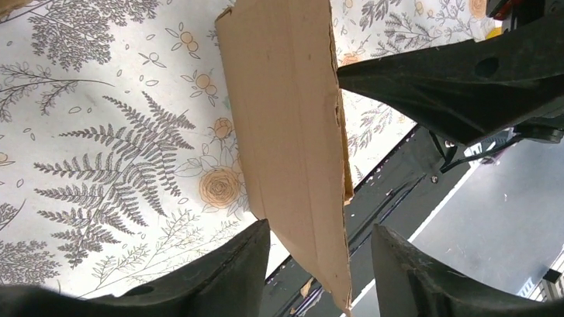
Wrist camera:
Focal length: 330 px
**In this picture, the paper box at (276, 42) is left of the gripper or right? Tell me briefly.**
Left!

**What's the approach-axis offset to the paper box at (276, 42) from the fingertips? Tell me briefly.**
Close to 111 mm.

